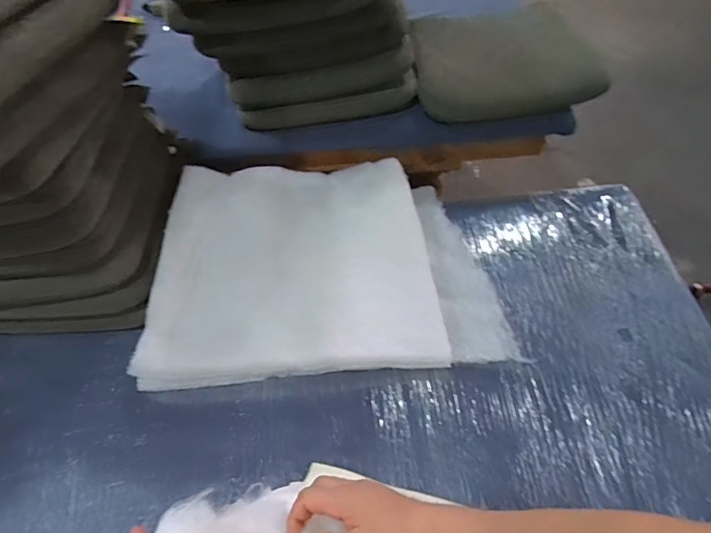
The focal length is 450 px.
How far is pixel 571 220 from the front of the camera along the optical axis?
3.400ft

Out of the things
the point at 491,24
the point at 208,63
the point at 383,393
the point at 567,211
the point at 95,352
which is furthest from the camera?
the point at 208,63

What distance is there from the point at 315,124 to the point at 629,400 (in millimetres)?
894

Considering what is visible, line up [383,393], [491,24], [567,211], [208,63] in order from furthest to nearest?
[208,63] > [491,24] > [567,211] > [383,393]

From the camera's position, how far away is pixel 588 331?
0.859 meters

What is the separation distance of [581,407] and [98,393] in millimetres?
876

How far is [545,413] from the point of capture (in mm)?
776

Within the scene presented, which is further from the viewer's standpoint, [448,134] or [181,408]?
[448,134]

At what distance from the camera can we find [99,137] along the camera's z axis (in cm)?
78.7

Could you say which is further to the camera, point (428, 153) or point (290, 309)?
point (428, 153)

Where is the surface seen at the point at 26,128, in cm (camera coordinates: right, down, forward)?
(-43.4, -18.2, 60.1)

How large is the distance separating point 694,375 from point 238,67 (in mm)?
1091

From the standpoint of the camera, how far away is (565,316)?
88.3cm

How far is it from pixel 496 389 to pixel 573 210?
0.499 m

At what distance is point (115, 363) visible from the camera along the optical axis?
2.901ft

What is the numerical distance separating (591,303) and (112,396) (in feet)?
3.094

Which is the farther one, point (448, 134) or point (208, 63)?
point (208, 63)

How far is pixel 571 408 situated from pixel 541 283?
264 mm

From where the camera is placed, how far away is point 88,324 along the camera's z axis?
0.931m

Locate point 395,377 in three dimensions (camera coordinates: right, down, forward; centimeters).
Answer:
(7.4, 20.6, 83.7)

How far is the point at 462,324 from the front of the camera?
864 mm

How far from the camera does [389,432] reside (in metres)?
0.779

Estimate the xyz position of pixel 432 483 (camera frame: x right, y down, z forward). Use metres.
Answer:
(0.123, 0.348, 0.723)
